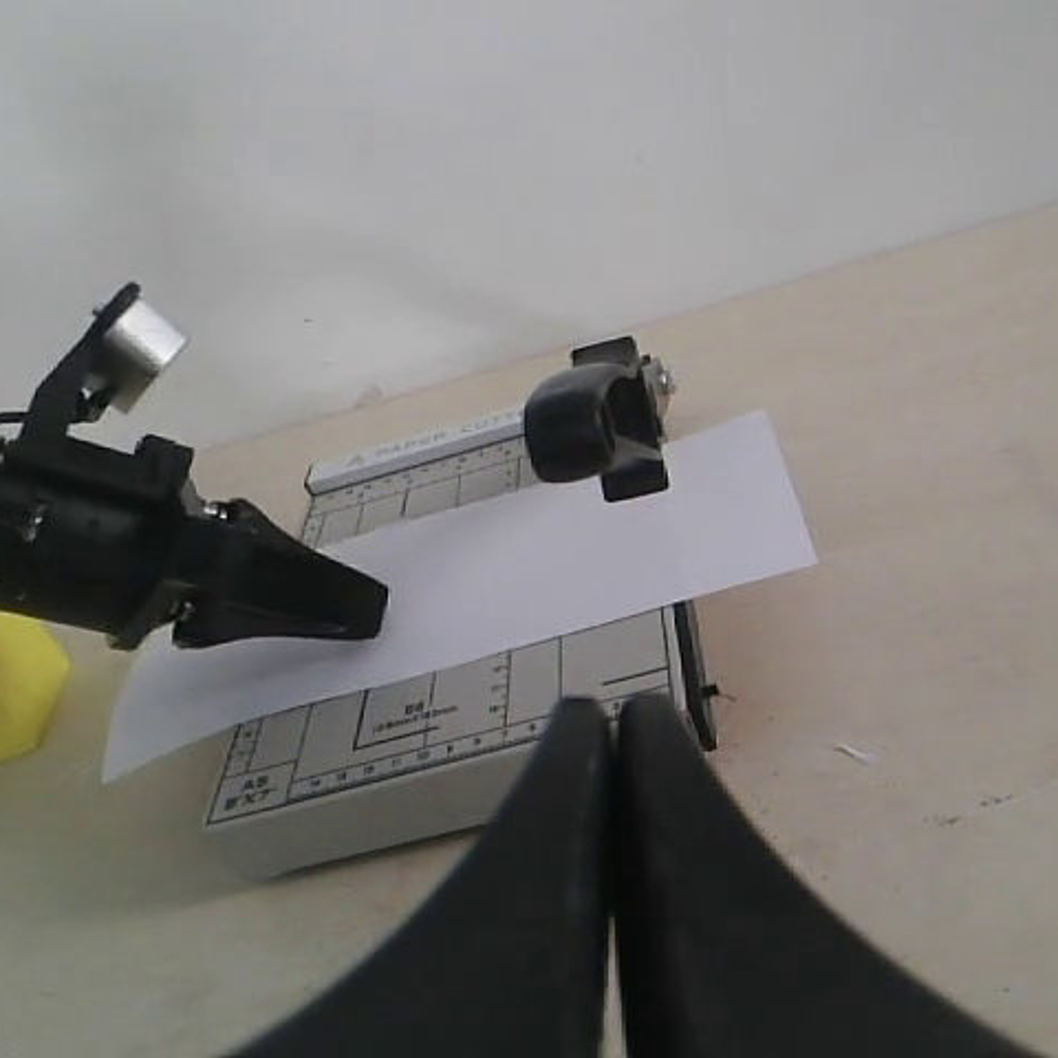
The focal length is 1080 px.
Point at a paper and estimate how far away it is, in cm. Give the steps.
Pixel: (525, 567)
Edge pixels: (123, 690), (789, 486)
Size in pixels = sqrt((789 - 123)**2 + (690 - 486)**2) = 697 px
Actual size ~ 29.7 cm
Distance = focal length * actual size / size in pixels = 1080 * 29.7 / 697 = 46.0 cm
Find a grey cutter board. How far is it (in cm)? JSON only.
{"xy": [360, 772], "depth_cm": 38.0}
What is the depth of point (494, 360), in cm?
69.2
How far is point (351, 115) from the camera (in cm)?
59.7
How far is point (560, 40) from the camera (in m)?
0.574
